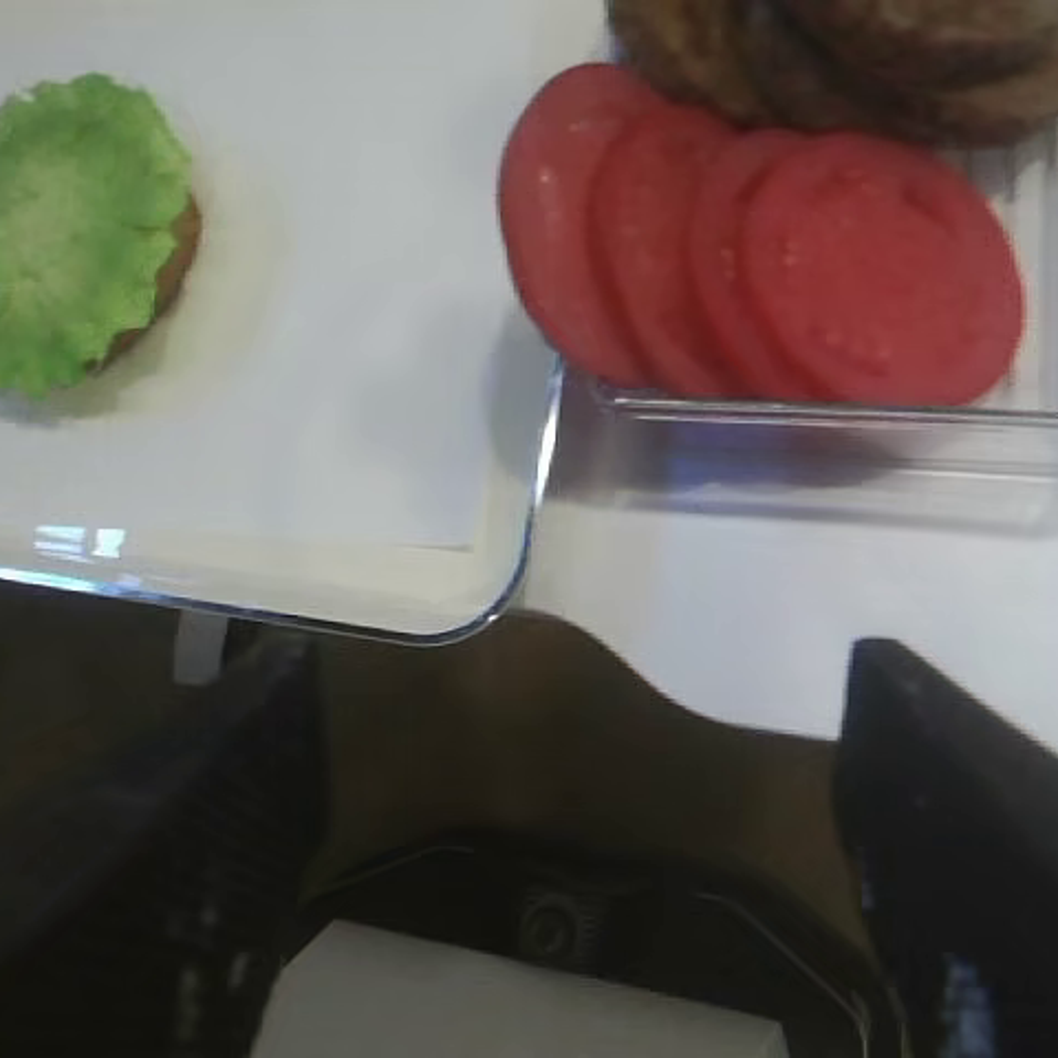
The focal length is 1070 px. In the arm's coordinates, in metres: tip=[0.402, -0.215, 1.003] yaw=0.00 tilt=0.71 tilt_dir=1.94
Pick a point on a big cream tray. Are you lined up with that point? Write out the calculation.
Big cream tray: at (503, 565)
Spot straight below the gripper: (775, 765)
Offset right in the picture: about -0.076 m
Offset up in the picture: about 0.057 m
Picture right, in the arm's axes = (cos(yaw), sin(yaw)) = (cos(0.00), sin(0.00)) = (1.000, 0.000)
Picture up, in the arm's axes = (-sin(yaw), cos(yaw)) = (0.000, 1.000)
Move = offset right * picture right + offset up * picture up = -0.076 * (1.000, 0.000) + 0.057 * (0.000, 1.000) = (-0.076, 0.057) m
New position = tip + move = (0.402, -0.215) + (-0.076, 0.057) = (0.326, -0.158) m
Length of the move = sqrt((-0.076)^2 + 0.057^2) = 0.095 m
Lined up (within 0.02 m)? 0.095 >= 0.02, so no
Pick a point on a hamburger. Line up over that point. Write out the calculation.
Hamburger: at (54, 234)
Spot straight below the gripper: (775, 765)
Offset right in the picture: about -0.230 m
Offset up in the picture: about 0.175 m
Picture right, in the arm's axes = (cos(yaw), sin(yaw)) = (cos(0.00), sin(0.00)) = (1.000, 0.000)
Picture up, in the arm's axes = (-sin(yaw), cos(yaw)) = (0.000, 1.000)
Move = offset right * picture right + offset up * picture up = -0.230 * (1.000, 0.000) + 0.175 * (0.000, 1.000) = (-0.230, 0.175) m
New position = tip + move = (0.402, -0.215) + (-0.230, 0.175) = (0.172, -0.040) m
Length of the move = sqrt((-0.230)^2 + 0.175^2) = 0.289 m
Lined up to begin with (within 0.02 m)? 0.289 >= 0.02, so no
